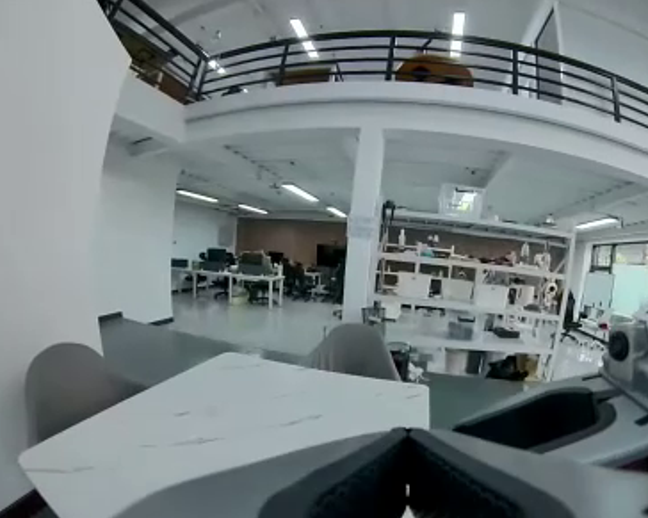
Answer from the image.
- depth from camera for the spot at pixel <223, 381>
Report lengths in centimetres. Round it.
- 70 centimetres
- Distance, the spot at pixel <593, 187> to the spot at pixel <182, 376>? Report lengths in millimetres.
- 4841 millimetres
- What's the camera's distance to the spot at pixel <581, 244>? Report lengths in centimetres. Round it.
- 406 centimetres
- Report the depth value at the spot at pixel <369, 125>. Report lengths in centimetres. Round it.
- 249 centimetres
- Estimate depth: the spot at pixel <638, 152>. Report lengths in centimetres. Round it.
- 149 centimetres
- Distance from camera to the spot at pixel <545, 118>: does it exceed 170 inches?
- No
